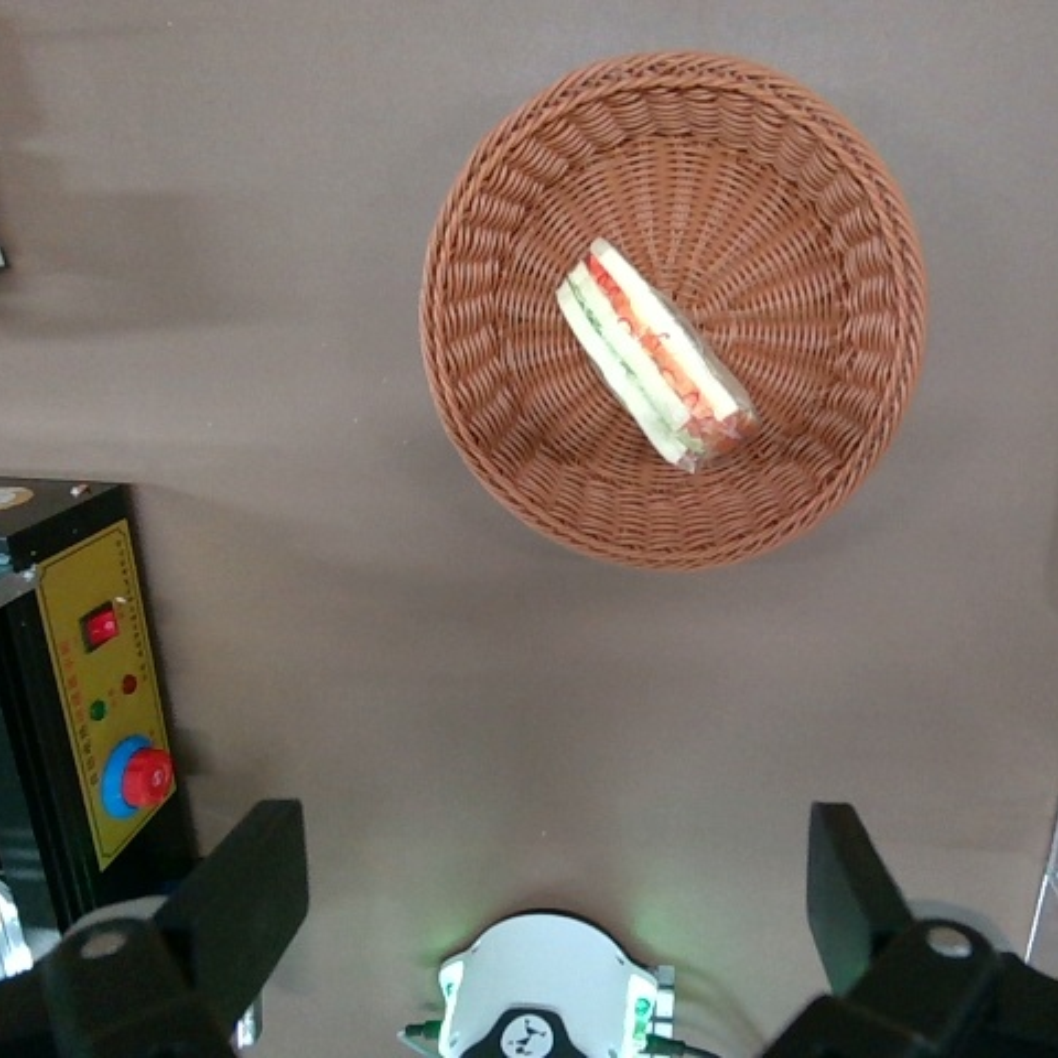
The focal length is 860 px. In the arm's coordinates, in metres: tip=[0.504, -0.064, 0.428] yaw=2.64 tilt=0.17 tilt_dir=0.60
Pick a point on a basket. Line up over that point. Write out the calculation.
Basket: at (737, 188)
Where the gripper would land: (655, 416)
Gap right in the picture ≈ 0.049 m
Gap up in the picture ≈ 0.139 m
Picture right, in the arm's axes = (cos(yaw), sin(yaw)) = (cos(2.64), sin(2.64)) = (-0.877, 0.481)
Picture up, in the arm's axes = (-sin(yaw), cos(yaw)) = (-0.481, -0.877)
Move = gap right * picture right + gap up * picture up = 0.049 * (-0.877, 0.481) + 0.139 * (-0.481, -0.877) = (-0.110, -0.098) m
New position = tip + move = (0.504, -0.064) + (-0.110, -0.098) = (0.394, -0.162) m
Length of the move = sqrt((-0.110)^2 + (-0.098)^2) = 0.147 m
Already lined up (within 0.02 m)? 0.147 >= 0.02, so no
